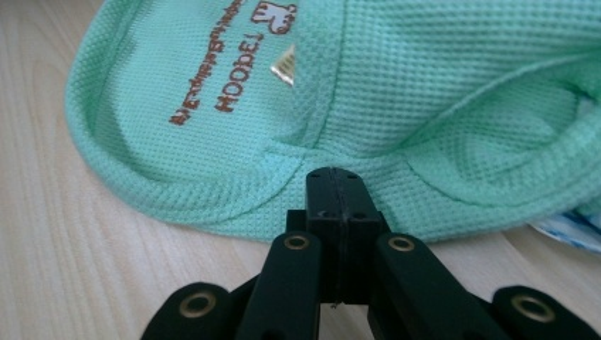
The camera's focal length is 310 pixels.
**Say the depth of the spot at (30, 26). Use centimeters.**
Approximately 17.7 centimeters

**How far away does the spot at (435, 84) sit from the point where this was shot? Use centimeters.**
Approximately 10.2 centimeters

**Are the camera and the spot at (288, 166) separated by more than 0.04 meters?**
Yes

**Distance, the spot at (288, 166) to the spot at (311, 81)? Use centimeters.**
Approximately 2.8 centimeters

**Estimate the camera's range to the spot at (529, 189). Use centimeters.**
Approximately 8.9 centimeters

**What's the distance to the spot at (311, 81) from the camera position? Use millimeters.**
Approximately 90 millimeters

